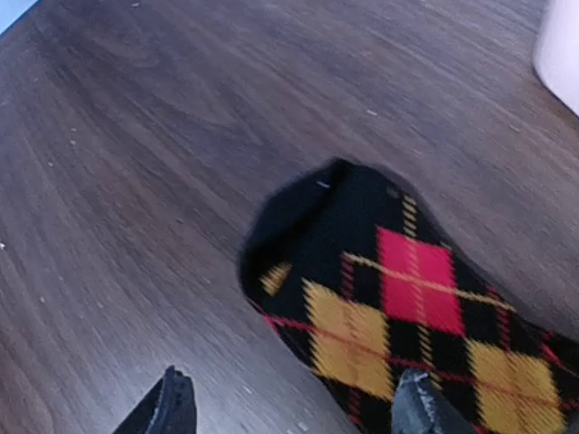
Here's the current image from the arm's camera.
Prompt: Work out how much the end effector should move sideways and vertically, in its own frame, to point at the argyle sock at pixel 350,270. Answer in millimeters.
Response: 25 to the right, 22 down

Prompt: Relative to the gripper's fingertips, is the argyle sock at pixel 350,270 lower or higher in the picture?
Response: higher

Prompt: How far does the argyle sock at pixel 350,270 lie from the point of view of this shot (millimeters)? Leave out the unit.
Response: 170

